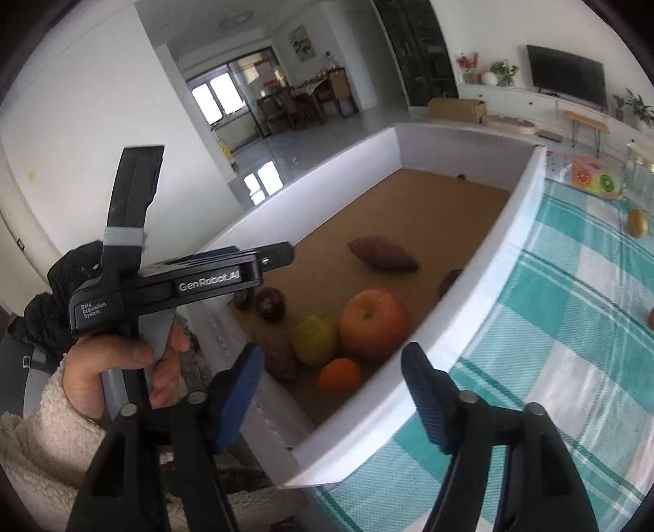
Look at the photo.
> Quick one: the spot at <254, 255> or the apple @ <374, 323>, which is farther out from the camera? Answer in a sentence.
Of the apple @ <374, 323> and the spot at <254, 255>, the one farther from the camera is the apple @ <374, 323>.
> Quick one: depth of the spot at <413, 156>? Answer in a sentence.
The spot at <413, 156> sits 43.6 cm from the camera.
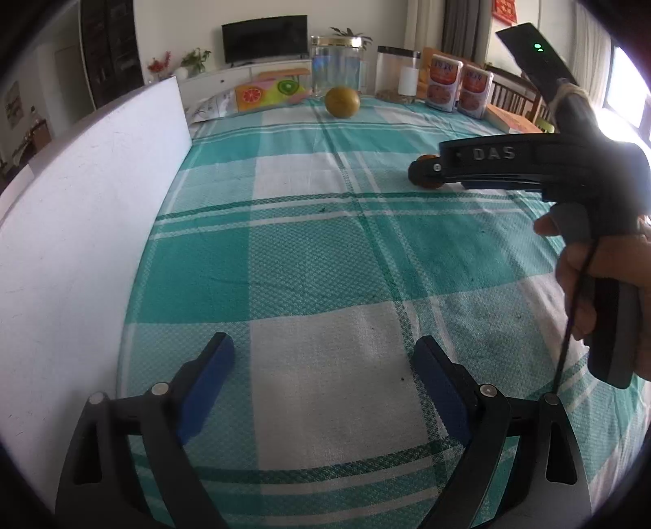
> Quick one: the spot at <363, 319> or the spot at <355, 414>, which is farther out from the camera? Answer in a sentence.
Of the spot at <355, 414> and the spot at <363, 319>, the one farther from the camera is the spot at <363, 319>.
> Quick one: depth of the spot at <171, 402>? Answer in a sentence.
The spot at <171, 402> sits 6.2 cm from the camera.
